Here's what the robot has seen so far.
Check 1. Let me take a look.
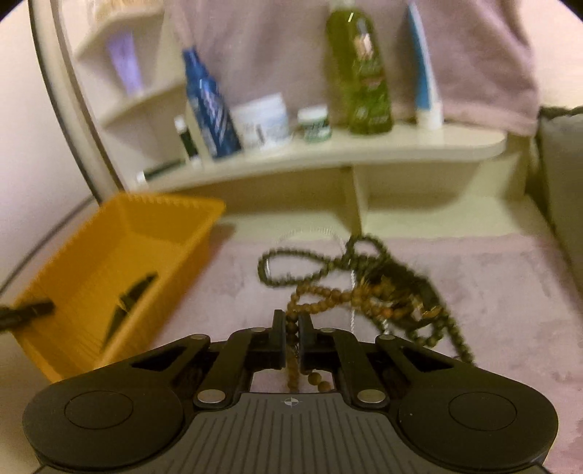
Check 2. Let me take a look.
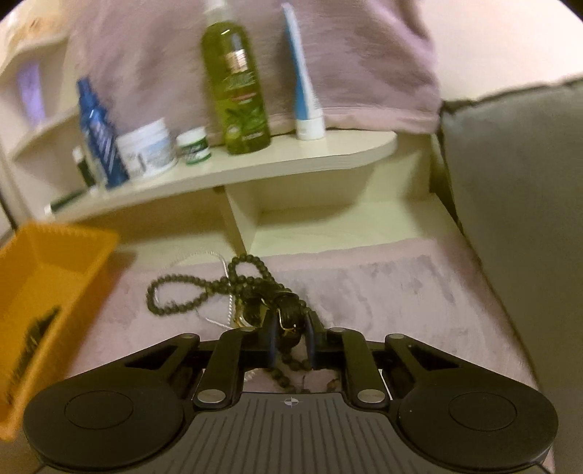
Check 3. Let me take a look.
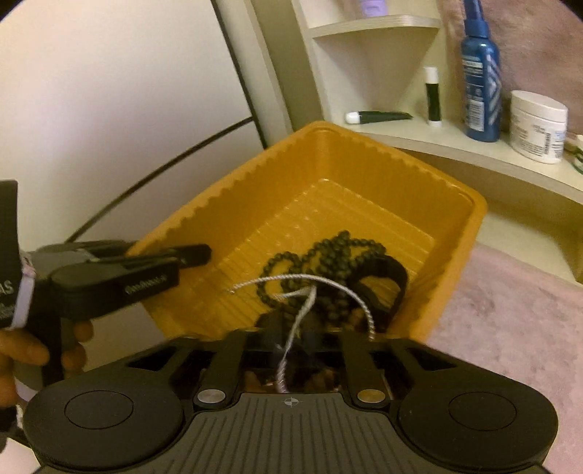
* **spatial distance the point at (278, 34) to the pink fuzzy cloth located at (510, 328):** 50.3 cm.
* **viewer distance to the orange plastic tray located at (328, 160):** 31.9 cm.
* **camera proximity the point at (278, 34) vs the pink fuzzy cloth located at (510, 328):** The pink fuzzy cloth located at (510, 328).
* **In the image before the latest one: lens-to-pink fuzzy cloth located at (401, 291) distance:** 21.0 cm.
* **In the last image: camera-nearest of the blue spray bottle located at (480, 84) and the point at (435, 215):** The blue spray bottle located at (480, 84).
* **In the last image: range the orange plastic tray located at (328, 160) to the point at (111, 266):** 26.5 cm.
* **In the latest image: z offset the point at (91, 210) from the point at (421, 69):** 8.7 cm.
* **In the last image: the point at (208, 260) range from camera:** 24.4 cm.
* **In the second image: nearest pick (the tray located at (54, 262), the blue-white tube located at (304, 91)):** The blue-white tube.
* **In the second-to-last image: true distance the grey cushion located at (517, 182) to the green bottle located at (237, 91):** 24.5 cm.
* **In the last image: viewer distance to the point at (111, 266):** 13.9 cm.
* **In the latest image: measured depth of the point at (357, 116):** 29.8 cm.
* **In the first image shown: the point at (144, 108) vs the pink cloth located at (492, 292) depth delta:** 19.6 cm.
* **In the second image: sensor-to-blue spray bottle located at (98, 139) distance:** 25.0 cm.
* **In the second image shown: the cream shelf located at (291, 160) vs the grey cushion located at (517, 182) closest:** The grey cushion.
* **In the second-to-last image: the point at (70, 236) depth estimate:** 28.1 cm.
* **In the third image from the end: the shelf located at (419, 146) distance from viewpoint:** 20.6 cm.
